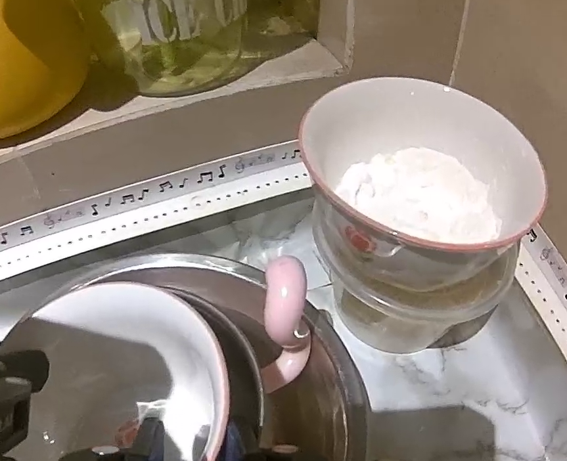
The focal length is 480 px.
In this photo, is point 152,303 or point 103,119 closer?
point 152,303

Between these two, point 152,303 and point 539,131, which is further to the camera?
point 539,131

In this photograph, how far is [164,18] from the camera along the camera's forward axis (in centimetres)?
19.5

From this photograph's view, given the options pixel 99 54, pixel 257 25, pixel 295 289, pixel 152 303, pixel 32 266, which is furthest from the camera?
pixel 257 25

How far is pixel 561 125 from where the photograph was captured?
21.4 centimetres

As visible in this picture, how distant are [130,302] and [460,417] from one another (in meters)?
0.20

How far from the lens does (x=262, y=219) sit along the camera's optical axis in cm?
30.0

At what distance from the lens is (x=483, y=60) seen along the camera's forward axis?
0.25 m

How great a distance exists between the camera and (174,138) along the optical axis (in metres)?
0.25

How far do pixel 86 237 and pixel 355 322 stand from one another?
6.27 inches

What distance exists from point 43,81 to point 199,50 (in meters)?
0.07

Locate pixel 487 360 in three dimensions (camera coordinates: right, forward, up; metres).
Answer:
(0.127, 0.275, -0.073)

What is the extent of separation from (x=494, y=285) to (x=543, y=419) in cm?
9.6

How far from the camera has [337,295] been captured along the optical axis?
0.29m

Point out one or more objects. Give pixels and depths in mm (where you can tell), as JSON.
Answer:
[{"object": "flour-filled cup", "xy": [421, 182], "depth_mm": 252}, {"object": "marble bench", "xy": [502, 425], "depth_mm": 248}, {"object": "glass jar", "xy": [414, 300]}]

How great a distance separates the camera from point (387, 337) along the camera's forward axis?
0.27 metres

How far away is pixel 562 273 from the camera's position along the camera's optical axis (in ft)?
0.77

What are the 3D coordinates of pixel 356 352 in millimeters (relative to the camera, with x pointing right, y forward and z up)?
(43, 277, -69)
